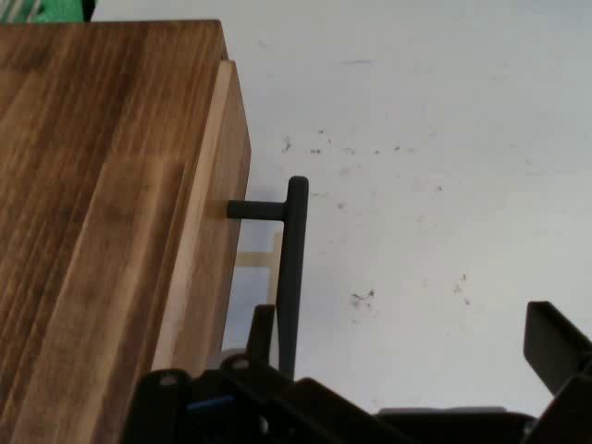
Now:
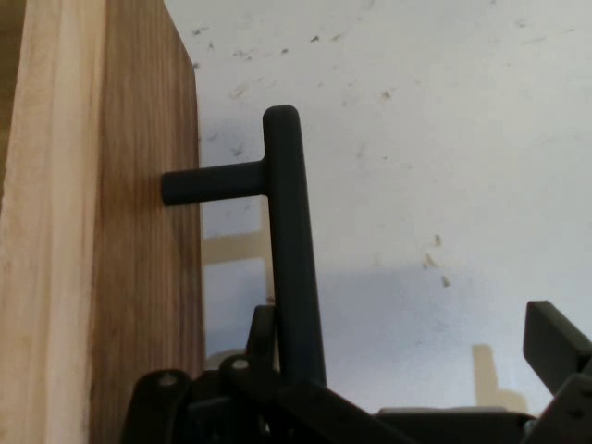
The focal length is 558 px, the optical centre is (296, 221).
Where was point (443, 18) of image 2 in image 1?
[481, 148]
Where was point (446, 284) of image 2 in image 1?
[467, 303]
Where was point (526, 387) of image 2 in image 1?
[510, 368]
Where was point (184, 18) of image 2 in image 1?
[315, 121]
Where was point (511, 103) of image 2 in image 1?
[518, 205]
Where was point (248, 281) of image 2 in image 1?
[341, 282]
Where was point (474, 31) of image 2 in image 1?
[500, 160]
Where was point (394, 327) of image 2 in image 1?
[431, 323]
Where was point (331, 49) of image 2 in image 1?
[408, 155]
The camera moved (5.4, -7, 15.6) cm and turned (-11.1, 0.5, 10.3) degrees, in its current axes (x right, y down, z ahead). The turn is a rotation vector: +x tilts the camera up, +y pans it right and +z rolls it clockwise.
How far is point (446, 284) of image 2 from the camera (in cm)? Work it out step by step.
In image 1: (467, 303)
Lens distortion: small
Without the rotation = (467, 303) rotated by (11.1, -0.5, -10.3) degrees = (463, 164)
Disparity in y = 164 − 284 = -120 px
Pixels from centre = 164 − 221 = -57 px
Depth = (focal length × move down − pixels from centre × move ahead) / disparity = (558 × (-7) − (-57) × 15.6) / (-120) = (-3906 − (-889.2)) / (-120) = -3016.8 / (-120) = 25.1 cm
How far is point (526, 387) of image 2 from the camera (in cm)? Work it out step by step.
In image 1: (510, 368)
Lens distortion: small
Without the rotation = (510, 368) rotated by (11.1, -0.5, -10.3) degrees = (512, 218)
Disparity in y = 218 − 387 = -169 px
Pixels from centre = 218 − 221 = -3 px
Depth = (focal length × move down − pixels from centre × move ahead) / disparity = (558 × (-7) − (-3) × 15.6) / (-169) = (-3906 − (-46.8)) / (-169) = -3859.2 / (-169) = 22.8 cm
